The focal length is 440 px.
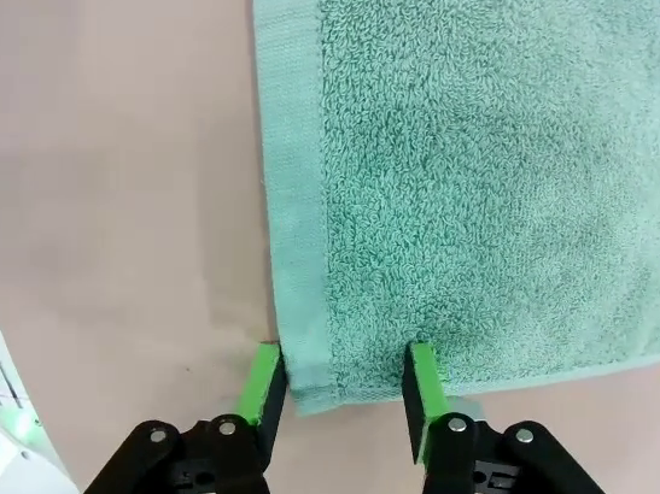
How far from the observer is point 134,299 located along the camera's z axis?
0.137 meters

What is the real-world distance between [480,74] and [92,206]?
125mm

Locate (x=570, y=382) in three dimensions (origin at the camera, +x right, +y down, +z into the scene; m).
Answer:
(0.103, 0.058, 0.162)

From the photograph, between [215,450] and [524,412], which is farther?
[524,412]

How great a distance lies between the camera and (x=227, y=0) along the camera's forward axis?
0.344ft

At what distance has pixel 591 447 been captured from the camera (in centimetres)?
18.3

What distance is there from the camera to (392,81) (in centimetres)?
11.6

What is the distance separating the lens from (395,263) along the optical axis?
13.6 cm

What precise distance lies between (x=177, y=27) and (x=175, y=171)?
42 mm

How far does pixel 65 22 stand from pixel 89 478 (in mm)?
202

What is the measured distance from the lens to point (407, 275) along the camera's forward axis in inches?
5.42

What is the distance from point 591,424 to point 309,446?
13.7 centimetres

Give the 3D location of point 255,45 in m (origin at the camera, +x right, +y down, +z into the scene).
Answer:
(-0.020, -0.055, 0.110)

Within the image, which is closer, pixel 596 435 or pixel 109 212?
pixel 109 212

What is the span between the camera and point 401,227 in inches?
5.20

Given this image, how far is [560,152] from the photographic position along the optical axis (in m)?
0.125

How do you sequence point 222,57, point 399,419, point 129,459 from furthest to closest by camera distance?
point 399,419 → point 222,57 → point 129,459

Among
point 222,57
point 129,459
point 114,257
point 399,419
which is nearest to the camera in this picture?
point 129,459

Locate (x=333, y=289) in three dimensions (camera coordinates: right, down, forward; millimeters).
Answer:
(1, 14, 139)

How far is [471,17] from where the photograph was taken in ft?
0.356

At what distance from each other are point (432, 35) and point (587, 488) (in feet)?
0.397

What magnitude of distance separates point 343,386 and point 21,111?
0.147 metres

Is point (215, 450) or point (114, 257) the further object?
point (114, 257)
